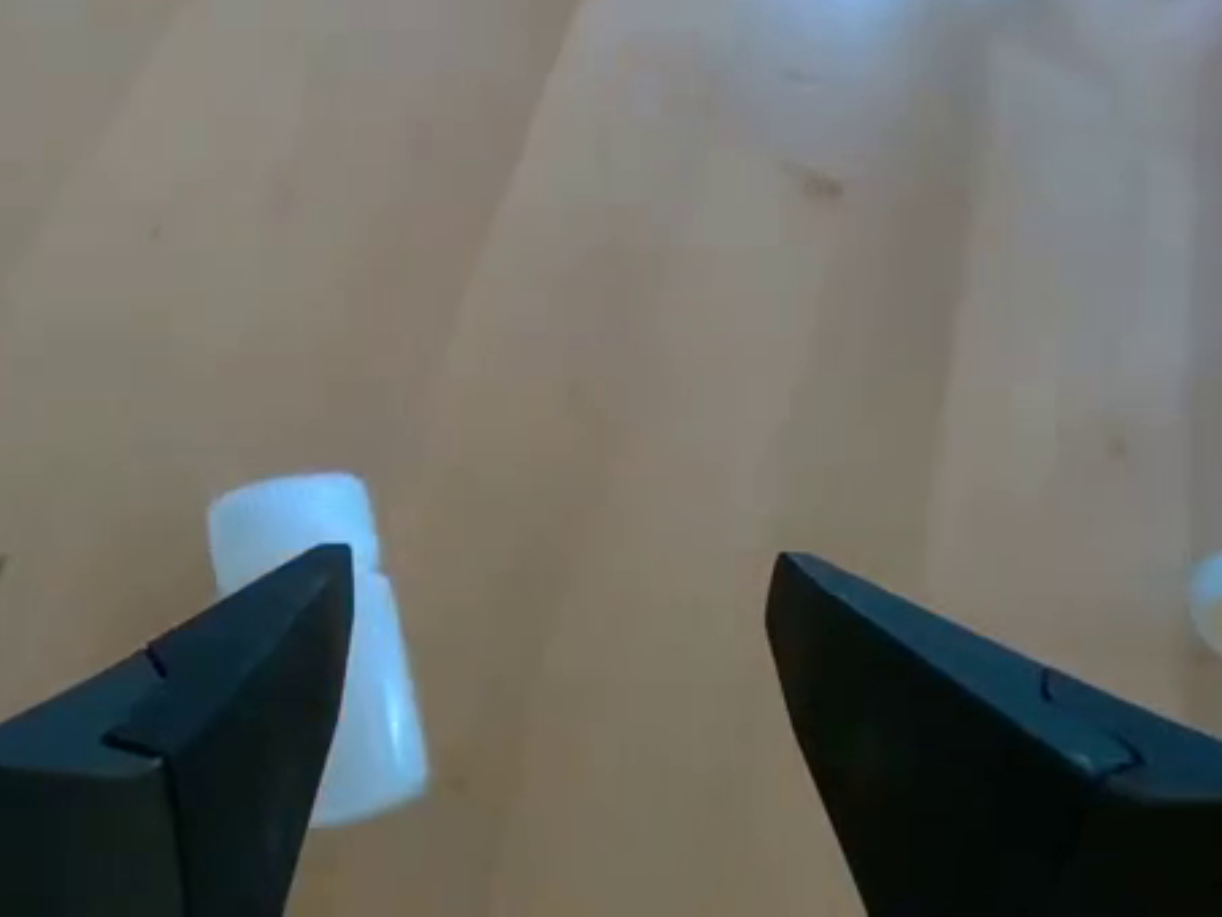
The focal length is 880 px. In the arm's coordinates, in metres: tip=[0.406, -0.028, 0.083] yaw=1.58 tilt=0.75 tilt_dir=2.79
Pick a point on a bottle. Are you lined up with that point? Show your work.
Bottle: at (379, 712)
Spot straight below the gripper: (407, 658)
Gap right in the picture ≈ -0.008 m
Gap up in the picture ≈ -0.012 m
Picture right, in the arm's axes = (cos(yaw), sin(yaw)) = (cos(1.58), sin(1.58)) = (-0.009, 1.000)
Picture up, in the arm's axes = (-sin(yaw), cos(yaw)) = (-1.000, -0.009)
Move = gap right * picture right + gap up * picture up = -0.008 * (-0.009, 1.000) + (-0.012) * (-1.000, -0.009) = (0.012, -0.008) m
Target = tip + move = (0.406, -0.028) + (0.012, -0.008) = (0.418, -0.036) m
Length of the move = sqrt(0.012^2 + (-0.008)^2) = 0.014 m
Lined up (within 0.02 m)? 0.014 < 0.02, so yes
